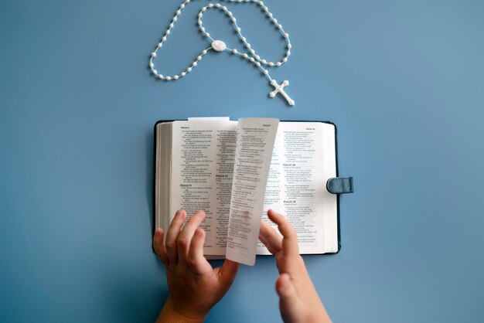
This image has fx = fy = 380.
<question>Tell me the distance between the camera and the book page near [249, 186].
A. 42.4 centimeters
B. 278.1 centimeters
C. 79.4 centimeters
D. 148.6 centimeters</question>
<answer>A</answer>
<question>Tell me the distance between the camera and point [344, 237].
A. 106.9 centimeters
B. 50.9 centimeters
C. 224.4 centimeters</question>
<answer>B</answer>
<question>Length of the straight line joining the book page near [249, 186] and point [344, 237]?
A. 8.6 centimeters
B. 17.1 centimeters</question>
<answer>B</answer>
